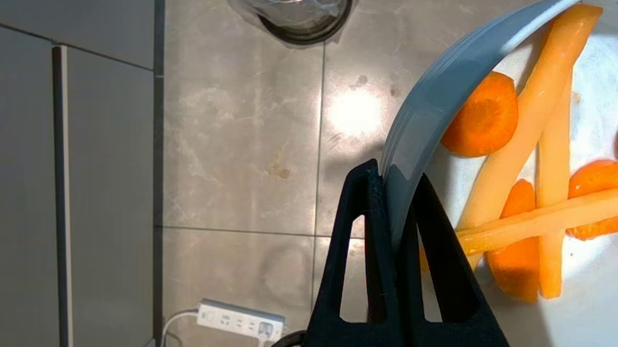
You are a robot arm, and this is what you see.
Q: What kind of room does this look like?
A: Probably a kitchen
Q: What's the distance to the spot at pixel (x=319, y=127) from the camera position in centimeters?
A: It's 112.5 cm away.
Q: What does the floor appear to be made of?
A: Shiny stone-like tiles
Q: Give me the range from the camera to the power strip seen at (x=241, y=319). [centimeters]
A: Close to 114.7 cm.
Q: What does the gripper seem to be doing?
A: Gripping the rim of a bowl
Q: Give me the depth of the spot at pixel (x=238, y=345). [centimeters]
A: I'd estimate 118.8 cm.
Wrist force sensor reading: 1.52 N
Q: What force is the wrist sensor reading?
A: 1.52 N
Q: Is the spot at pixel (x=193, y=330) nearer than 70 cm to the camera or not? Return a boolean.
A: False
